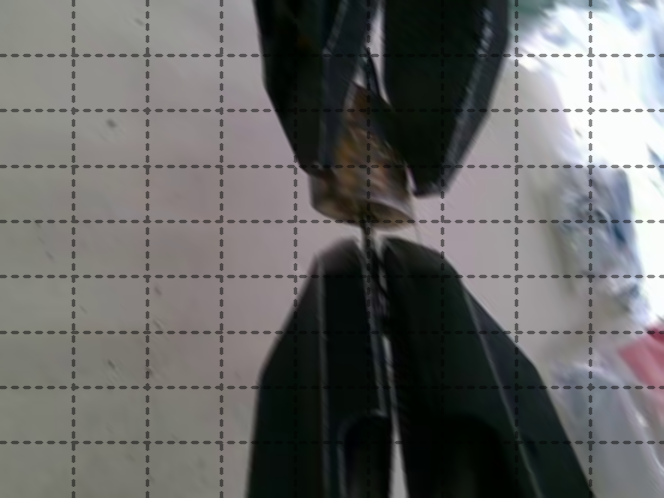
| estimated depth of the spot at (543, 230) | 422mm |
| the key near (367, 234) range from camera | 96mm |
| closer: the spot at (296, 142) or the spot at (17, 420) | The spot at (296, 142) |
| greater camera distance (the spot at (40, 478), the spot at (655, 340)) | The spot at (655, 340) |
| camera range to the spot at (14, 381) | 131mm |
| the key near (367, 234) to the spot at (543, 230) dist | 361mm |
